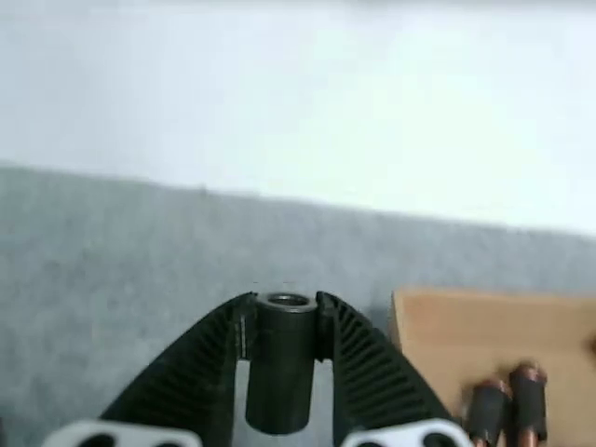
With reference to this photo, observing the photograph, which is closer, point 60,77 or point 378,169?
point 378,169

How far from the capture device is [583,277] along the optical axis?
1.193 feet

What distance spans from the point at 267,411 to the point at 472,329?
0.214 meters

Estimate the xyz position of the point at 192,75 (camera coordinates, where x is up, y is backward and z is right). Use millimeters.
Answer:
(157, -448, -124)

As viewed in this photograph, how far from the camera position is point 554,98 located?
0.377 metres

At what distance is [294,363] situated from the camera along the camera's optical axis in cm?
11.0

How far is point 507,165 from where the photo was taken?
1.358ft

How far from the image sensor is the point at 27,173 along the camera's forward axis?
1.799ft

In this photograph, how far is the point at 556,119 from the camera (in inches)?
15.15

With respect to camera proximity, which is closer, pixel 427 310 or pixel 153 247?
pixel 427 310

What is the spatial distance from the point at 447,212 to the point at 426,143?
80 mm

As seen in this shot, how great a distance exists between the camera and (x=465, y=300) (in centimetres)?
27.8

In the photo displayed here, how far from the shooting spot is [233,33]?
416mm

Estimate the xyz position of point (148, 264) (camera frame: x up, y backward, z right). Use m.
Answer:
(-0.035, -0.372, -0.142)

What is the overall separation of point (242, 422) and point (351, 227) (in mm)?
237

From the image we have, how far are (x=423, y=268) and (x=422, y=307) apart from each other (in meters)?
0.093

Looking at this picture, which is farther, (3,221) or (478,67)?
(3,221)

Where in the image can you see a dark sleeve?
(281,368)
